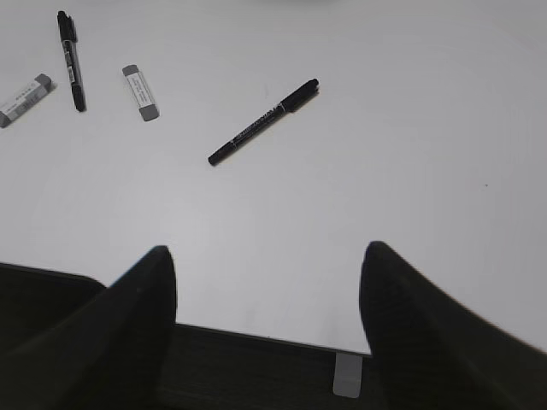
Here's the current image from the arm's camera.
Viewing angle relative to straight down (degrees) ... 26
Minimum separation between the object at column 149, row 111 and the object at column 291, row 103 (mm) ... 74
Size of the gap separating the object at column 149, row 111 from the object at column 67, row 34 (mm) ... 39
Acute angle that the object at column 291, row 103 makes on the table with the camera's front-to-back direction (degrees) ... 47
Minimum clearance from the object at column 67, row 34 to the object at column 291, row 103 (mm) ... 136
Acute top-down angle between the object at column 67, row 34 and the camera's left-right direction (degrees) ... 72
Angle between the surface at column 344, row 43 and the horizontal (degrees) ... 0
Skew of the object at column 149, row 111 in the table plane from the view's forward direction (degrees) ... 26
